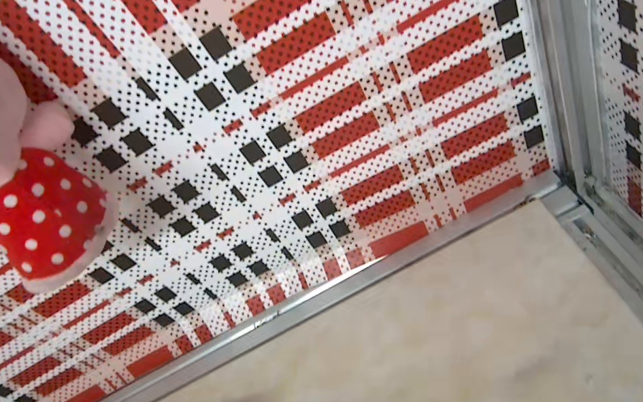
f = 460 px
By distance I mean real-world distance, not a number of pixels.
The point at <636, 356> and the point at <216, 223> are 0.394 m apart.
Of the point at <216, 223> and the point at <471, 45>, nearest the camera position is the point at <471, 45>.
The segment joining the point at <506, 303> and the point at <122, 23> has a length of 0.389 m.
